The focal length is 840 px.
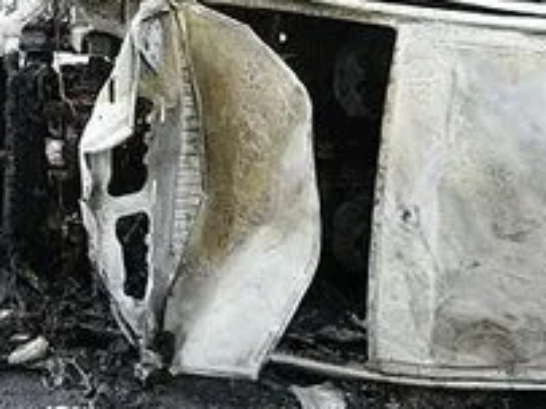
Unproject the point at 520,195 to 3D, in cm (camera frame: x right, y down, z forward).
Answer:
(84, -4, 297)

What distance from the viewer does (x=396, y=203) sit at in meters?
2.98

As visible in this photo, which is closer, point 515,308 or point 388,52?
point 515,308

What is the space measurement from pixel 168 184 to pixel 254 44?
0.60m

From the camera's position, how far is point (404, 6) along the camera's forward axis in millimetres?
2844

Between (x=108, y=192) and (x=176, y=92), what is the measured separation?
0.54m

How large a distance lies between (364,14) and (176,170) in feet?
2.87

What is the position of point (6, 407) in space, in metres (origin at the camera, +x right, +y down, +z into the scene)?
(-1.06, 0.80, 3.31)

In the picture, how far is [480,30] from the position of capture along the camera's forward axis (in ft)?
9.27

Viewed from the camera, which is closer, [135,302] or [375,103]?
[135,302]

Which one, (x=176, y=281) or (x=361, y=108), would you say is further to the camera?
(x=361, y=108)

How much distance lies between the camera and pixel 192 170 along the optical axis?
3071 millimetres

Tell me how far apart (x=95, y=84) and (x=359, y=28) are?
1.30m

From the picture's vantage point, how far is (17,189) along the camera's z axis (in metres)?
3.79

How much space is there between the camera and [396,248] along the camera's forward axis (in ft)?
9.95

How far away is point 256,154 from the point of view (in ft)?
10.1

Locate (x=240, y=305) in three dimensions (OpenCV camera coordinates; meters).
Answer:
(-0.13, 0.37, 3.19)

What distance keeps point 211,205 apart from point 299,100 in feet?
1.67

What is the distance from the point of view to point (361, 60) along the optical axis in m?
4.10

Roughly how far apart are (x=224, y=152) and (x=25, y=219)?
1.33m

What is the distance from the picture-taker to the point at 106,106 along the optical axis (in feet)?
10.5
